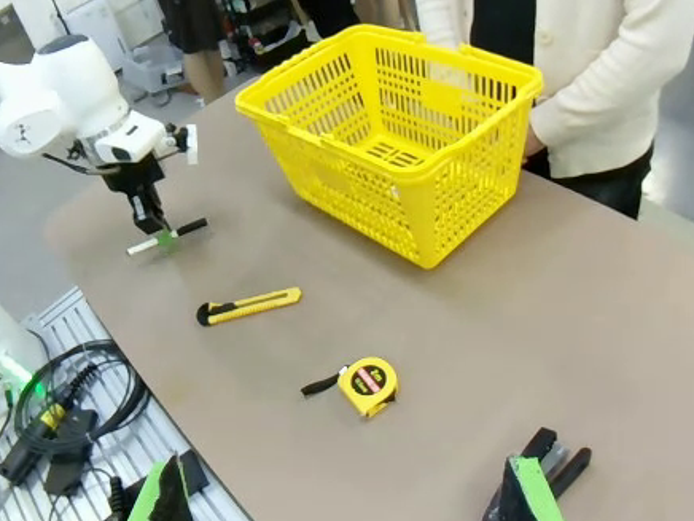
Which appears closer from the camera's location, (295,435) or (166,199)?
(295,435)

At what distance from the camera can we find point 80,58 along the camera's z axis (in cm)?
64.0

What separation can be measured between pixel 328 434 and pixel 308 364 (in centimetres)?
10.0

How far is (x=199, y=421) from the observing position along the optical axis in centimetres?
64.3

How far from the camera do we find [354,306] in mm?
712

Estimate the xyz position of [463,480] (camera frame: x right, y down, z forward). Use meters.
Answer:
(0.115, 0.213, 0.526)

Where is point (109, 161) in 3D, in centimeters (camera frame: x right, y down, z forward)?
(-31.5, -13.4, 71.5)

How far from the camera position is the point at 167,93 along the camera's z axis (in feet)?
11.376

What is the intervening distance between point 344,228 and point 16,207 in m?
2.861

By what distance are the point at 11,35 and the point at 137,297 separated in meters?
3.721

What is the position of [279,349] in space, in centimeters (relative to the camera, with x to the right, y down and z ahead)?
(-8.2, 10.8, 69.3)

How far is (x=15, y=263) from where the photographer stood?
2555 mm

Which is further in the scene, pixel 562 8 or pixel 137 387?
pixel 137 387

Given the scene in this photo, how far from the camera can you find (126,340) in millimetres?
762

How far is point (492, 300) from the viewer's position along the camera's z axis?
0.672m

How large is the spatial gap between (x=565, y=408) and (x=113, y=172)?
2.094ft

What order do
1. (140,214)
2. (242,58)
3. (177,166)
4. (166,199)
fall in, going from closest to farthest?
1. (140,214)
2. (166,199)
3. (177,166)
4. (242,58)

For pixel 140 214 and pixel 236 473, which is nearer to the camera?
pixel 236 473

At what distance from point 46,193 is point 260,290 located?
2706 mm

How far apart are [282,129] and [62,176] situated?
9.258 ft

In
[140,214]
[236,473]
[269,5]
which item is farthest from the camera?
[269,5]

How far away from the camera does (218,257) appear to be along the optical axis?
2.750ft

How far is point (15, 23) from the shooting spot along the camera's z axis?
3382mm
